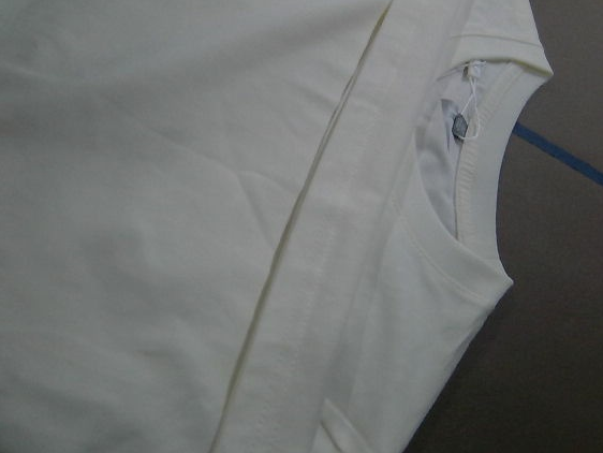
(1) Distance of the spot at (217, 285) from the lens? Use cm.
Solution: Approx. 22.4 centimeters.
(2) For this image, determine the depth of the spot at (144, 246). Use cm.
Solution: Approx. 21.9 centimeters.
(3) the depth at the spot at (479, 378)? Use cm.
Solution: Approx. 25.6 centimeters.
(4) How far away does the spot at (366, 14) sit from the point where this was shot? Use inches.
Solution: Approx. 12.4 inches.
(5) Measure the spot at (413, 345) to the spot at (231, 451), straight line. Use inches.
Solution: Approx. 3.9 inches.
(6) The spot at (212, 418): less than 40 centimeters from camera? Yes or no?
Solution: Yes.
